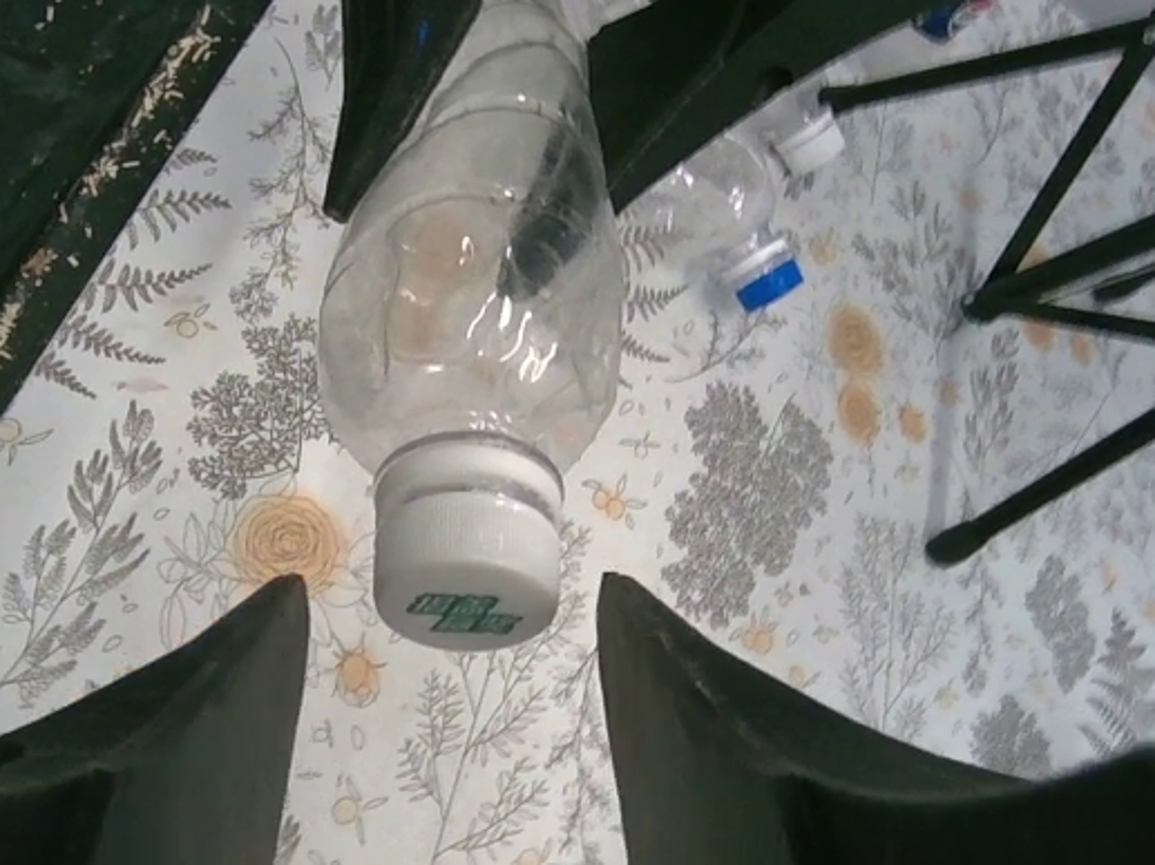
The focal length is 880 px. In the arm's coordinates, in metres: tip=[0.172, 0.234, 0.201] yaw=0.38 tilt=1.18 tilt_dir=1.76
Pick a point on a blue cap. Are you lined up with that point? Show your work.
Blue cap: pixel (785, 273)
Where the gripper would land if it went straight down: (452, 596)
Offset right in the picture ≈ 0.221 m
Offset up in the picture ≈ 0.176 m
Picture right, in the arm's axes = (cos(yaw), sin(yaw)) = (cos(0.38), sin(0.38)) = (0.929, 0.371)
Picture up, in the arm's axes = (-sin(yaw), cos(yaw)) = (-0.371, 0.929)
Move = offset right · picture right + offset up · picture up = 0.221 · (0.929, 0.371) + 0.176 · (-0.371, 0.929) = (0.140, 0.245) m
Goal = tip + move = (0.172, 0.234) + (0.140, 0.245) = (0.312, 0.479) m
Distance to move = √(0.140² + 0.245²) = 0.282 m
Lined up (within 0.02 m)? 0.282 ≥ 0.02, so no
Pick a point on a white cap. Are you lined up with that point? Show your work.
White cap: pixel (468, 506)
Where the gripper would land if it went straight down: (452, 596)
Offset right in the picture ≈ -0.007 m
Offset up in the picture ≈ 0.010 m
Picture right, in the arm's axes = (cos(yaw), sin(yaw)) = (cos(0.38), sin(0.38)) = (0.929, 0.371)
Picture up, in the arm's axes = (-sin(yaw), cos(yaw)) = (-0.371, 0.929)
Move = offset right · picture right + offset up · picture up = -0.007 · (0.929, 0.371) + 0.010 · (-0.371, 0.929) = (-0.010, 0.007) m
Goal = tip + move = (0.172, 0.234) + (-0.010, 0.007) = (0.162, 0.241) m
Distance to move = √((-0.010)² + 0.007²) = 0.012 m
Lined up (within 0.02 m)? 0.012 < 0.02, so yes
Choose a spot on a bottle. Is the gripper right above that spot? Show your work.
Bottle: pixel (468, 345)
Where the gripper would land if it went straight down: (452, 596)
Offset right in the picture ≈ -0.003 m
Offset up in the picture ≈ 0.039 m
Picture right, in the arm's axes = (cos(yaw), sin(yaw)) = (cos(0.38), sin(0.38)) = (0.929, 0.371)
Picture up, in the arm's axes = (-sin(yaw), cos(yaw)) = (-0.371, 0.929)
Move = offset right · picture right + offset up · picture up = -0.003 · (0.929, 0.371) + 0.039 · (-0.371, 0.929) = (-0.017, 0.035) m
Goal = tip + move = (0.172, 0.234) + (-0.017, 0.035) = (0.155, 0.269) m
Distance to move = √((-0.017)² + 0.035²) = 0.039 m
Lined up (within 0.02 m)? 0.039 ≥ 0.02, so no
